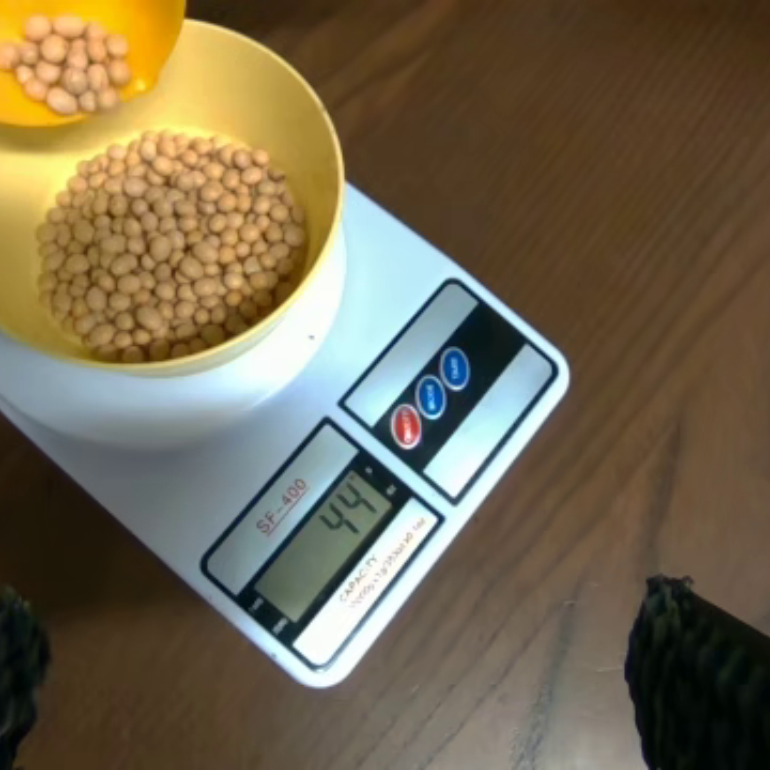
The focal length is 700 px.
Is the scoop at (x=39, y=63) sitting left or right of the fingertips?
Should be left.

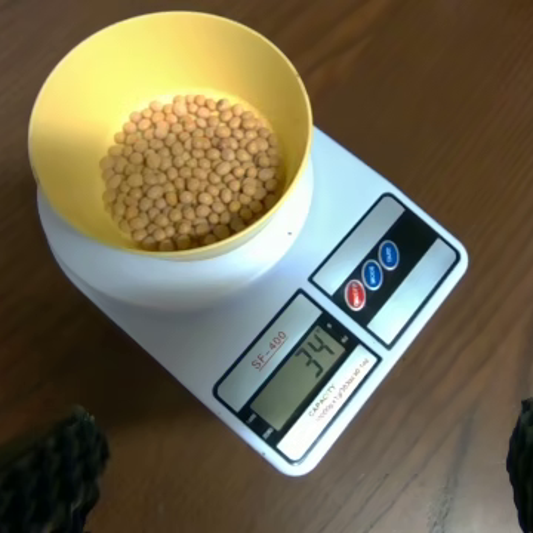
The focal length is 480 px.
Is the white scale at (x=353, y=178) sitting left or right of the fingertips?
Should be right.

